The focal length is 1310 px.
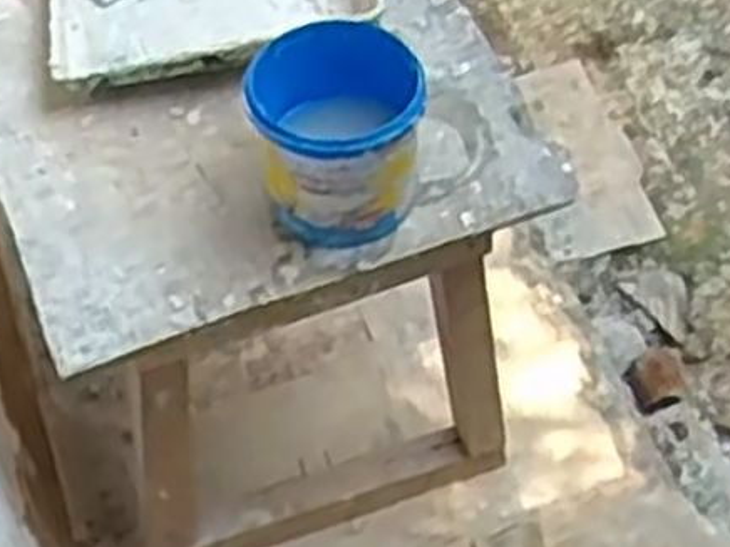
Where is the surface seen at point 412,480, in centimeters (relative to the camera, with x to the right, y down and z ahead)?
(6.3, 25.9, 167.0)

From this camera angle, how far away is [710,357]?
199.2 cm

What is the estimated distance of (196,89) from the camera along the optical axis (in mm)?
1421

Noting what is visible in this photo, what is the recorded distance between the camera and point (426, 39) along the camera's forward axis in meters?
1.47

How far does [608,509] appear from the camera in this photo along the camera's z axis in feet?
5.47

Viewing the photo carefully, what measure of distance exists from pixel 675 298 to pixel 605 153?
31.0cm

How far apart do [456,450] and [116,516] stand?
436 millimetres

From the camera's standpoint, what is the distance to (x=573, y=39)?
7.851ft

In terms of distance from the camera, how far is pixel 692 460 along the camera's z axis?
188.2cm

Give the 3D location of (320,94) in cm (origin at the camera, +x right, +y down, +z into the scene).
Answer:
(-4.0, -17.0, 123.7)

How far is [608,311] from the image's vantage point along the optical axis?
2026 mm

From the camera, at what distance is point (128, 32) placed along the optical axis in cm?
144.6

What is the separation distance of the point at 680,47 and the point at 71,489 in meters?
1.34

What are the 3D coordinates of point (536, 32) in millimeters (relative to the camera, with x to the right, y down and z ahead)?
(323, -451, 2413)

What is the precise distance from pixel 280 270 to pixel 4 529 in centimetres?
36.9

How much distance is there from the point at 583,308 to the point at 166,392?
2.623ft

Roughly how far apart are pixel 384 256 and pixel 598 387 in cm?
63.4

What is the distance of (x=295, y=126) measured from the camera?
1.23m
